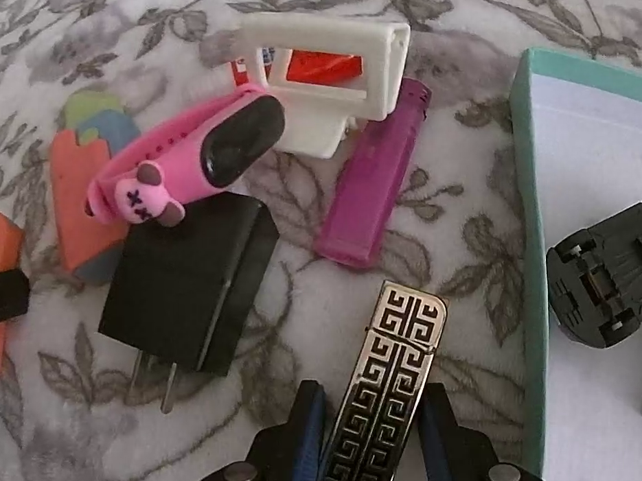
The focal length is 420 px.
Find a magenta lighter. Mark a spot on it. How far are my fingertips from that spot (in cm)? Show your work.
Where the fingertips would meet: pixel (370, 399), depth ≈ 12.9 cm
Magenta lighter: pixel (373, 184), depth ≈ 14.0 cm
Forward = object depth - fingertip depth = 14.0 - 12.9 = 1.1 cm
Right of the fingertips ≈ 0.1 cm
Down from the fingertips ≈ -7.0 cm
Distance = √(forward² + right² + down²) = √(1.1² + 0.1² + (-7.0)²) = 7.1 cm
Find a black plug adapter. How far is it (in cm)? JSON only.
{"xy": [195, 287], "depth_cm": 10.8}
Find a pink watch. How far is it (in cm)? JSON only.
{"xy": [195, 158], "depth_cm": 9.8}
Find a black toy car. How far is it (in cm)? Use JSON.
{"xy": [626, 267], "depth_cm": 11.2}
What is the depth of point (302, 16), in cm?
11.2
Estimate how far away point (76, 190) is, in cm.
12.6
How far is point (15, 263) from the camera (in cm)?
13.8
